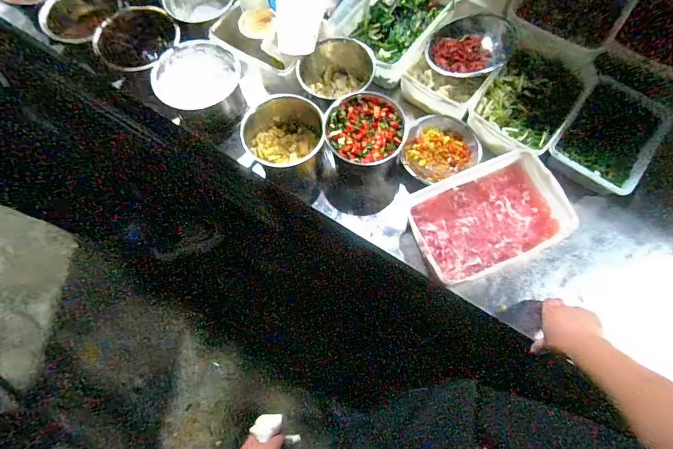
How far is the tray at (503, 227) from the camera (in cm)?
74.8
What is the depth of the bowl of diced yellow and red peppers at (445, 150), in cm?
80.8
